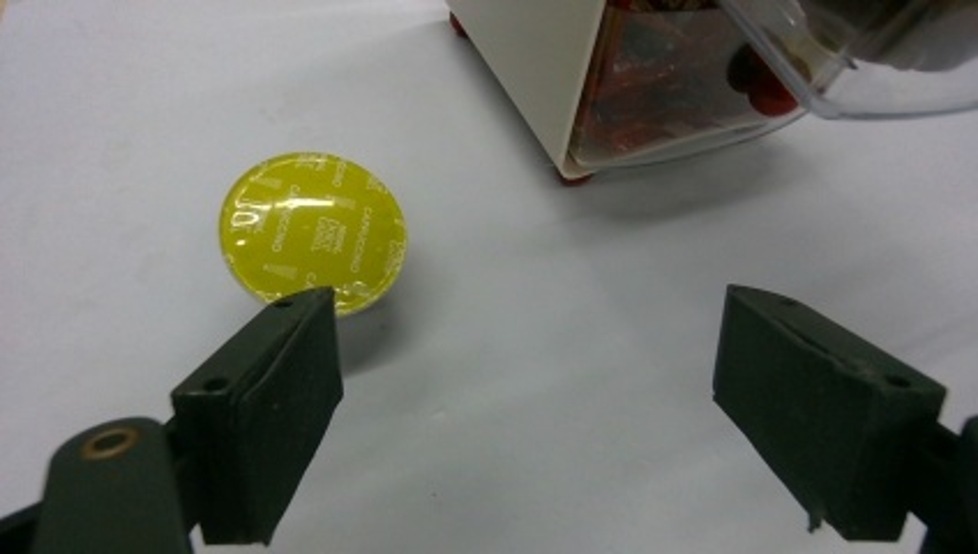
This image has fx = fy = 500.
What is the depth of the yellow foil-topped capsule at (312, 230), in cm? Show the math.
Real span ~ 5.2 cm
Opposite edges: (220, 213), (404, 247)
Apparent span = sqrt((404 - 220)**2 + (247 - 213)**2) = 187 px
Depth = focal length * real span / apparent span = 500 * 5.2 / 187 = 13.9 cm
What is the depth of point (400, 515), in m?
0.135
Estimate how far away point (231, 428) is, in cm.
6.4
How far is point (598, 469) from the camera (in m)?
0.144
